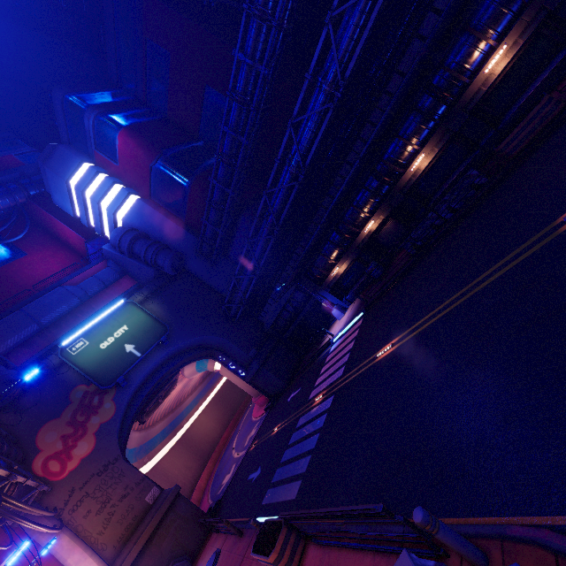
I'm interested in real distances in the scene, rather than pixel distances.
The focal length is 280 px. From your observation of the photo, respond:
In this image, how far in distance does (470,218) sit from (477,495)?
11.5 meters

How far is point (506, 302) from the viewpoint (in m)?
7.17

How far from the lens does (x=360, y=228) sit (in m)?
21.5

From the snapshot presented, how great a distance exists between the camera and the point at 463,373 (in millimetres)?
6984

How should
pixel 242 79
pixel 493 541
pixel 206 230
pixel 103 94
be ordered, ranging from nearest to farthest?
1. pixel 493 541
2. pixel 242 79
3. pixel 206 230
4. pixel 103 94

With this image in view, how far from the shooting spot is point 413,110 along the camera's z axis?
606 inches

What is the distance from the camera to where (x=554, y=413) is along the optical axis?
14.9ft

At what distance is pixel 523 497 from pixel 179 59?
138 feet

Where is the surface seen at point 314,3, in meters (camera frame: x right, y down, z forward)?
(3.59, -31.99, 32.34)

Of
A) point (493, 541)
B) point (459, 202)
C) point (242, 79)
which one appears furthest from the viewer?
point (242, 79)

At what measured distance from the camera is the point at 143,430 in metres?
36.7

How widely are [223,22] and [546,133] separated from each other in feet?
123

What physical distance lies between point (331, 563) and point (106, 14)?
50491 mm

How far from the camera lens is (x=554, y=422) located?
4.46 metres

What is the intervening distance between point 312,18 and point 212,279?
105 feet

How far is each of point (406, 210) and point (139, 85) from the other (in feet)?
123

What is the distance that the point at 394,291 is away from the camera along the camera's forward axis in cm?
1638

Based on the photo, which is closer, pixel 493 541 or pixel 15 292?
pixel 493 541

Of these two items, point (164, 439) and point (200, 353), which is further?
point (164, 439)

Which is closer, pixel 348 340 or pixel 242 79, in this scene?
pixel 348 340

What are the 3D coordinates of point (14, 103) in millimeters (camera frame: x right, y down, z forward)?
(-52460, -35002, 55312)

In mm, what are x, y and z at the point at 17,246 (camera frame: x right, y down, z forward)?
(-37474, -5175, 39906)

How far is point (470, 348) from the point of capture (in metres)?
7.33
